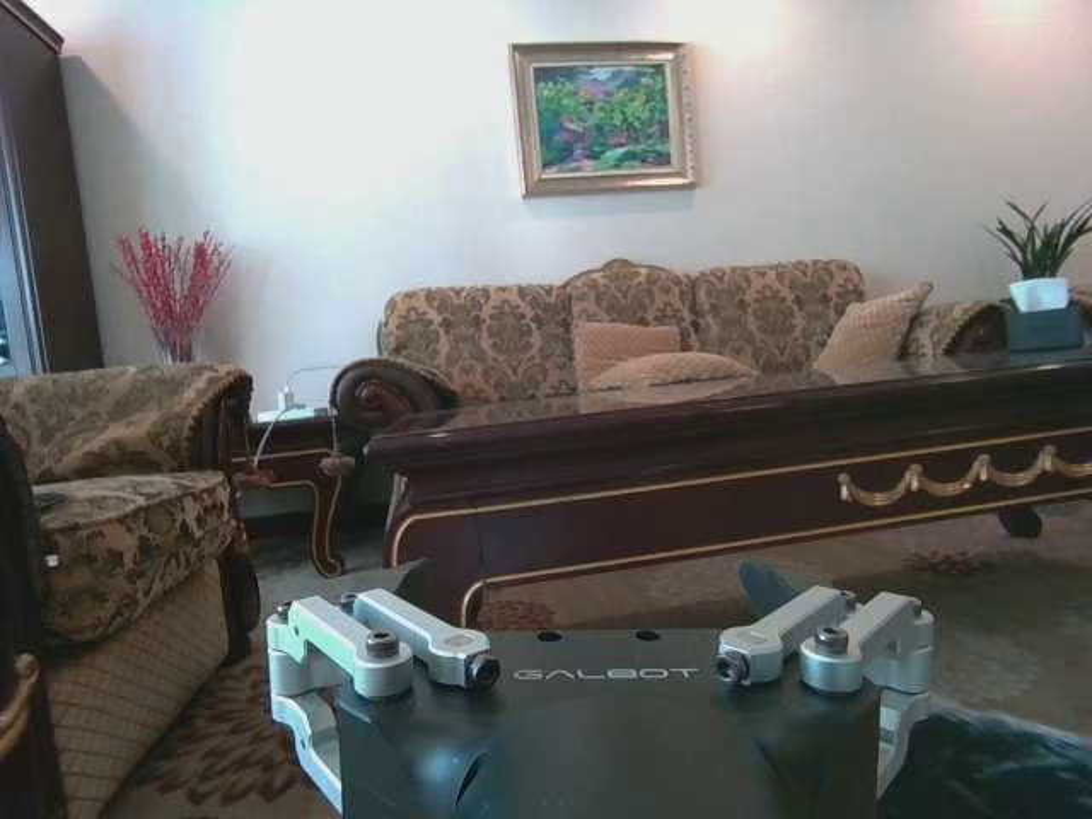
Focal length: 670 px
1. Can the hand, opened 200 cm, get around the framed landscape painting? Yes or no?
yes
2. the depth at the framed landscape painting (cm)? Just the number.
300
